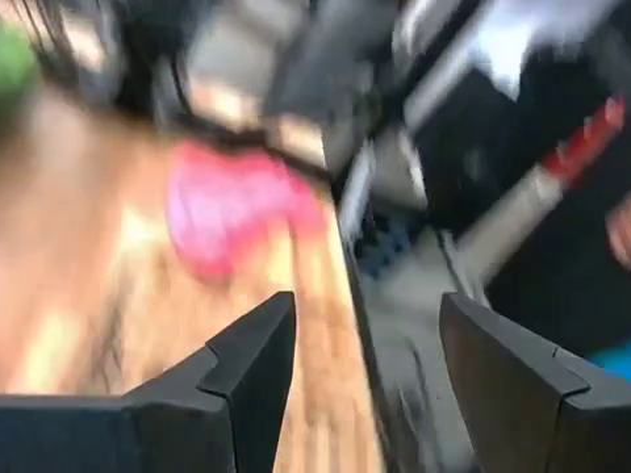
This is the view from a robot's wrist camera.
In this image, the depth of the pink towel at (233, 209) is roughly 24.4 inches.
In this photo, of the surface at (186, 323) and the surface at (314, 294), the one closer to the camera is the surface at (186, 323).
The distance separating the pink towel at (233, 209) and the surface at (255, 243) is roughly 2.4 inches.
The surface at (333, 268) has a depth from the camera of 26.1 inches.
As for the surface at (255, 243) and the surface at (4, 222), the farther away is the surface at (255, 243).
